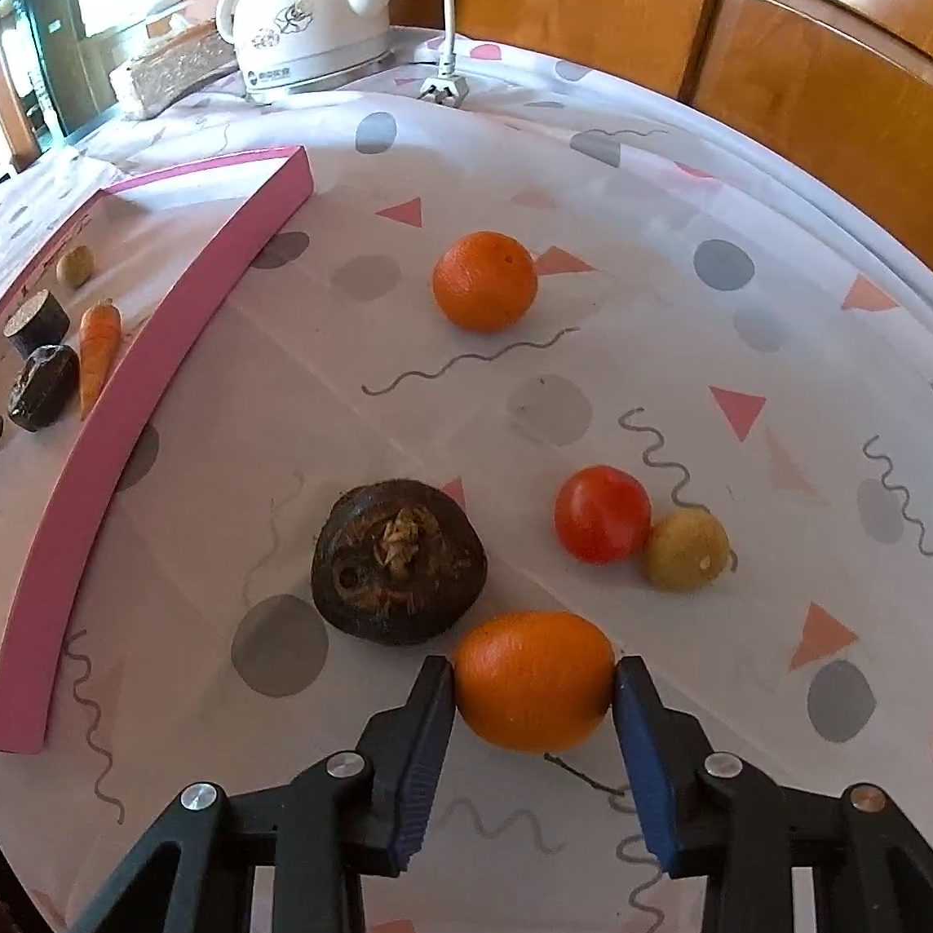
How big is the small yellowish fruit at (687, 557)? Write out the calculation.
Real span ≈ 2.5 cm
Edges: (687, 508), (687, 593)
Span in pixels = 593 − 508 = 85 px
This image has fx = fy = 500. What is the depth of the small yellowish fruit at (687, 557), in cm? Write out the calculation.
Distance from the camera = focal length × real span ÷ span in pixels = 500 × 2.5 ÷ 85 = 14.7 cm
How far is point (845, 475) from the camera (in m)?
0.183
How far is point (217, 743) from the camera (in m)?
0.120
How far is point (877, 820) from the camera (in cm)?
5.6
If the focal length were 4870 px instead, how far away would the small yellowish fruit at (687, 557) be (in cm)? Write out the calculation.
Distance from the camera = focal length × real span ÷ span in pixels = 4870 × 2.5 ÷ 85 = 143.2 cm
